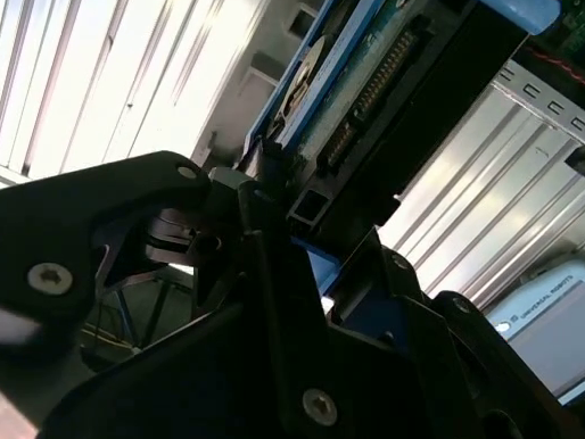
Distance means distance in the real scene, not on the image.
**What's the as-the-crow-flies distance from point (248, 287) to point (80, 2)?**
approximately 44.6 cm

**What's the front-to-back distance from point (430, 79) to point (524, 254), relative to the camera?**
approximately 48.0 cm

**Which is nearest the camera out of point (69, 328) and point (248, 287)?**
point (69, 328)

**camera to point (415, 193) distance pls**
approximately 53.5 cm

**In this photo, does point (1, 420) lie less than 3 cm from the point the shot was taken from?**
no

